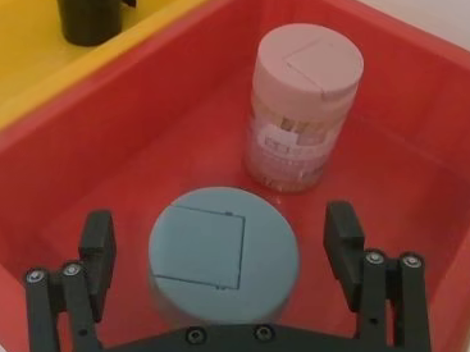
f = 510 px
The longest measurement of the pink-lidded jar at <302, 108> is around 0.088 m.
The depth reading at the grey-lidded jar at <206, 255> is 0.160 m.
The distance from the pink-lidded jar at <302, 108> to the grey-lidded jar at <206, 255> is 0.093 m.
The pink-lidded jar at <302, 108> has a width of 0.046 m.
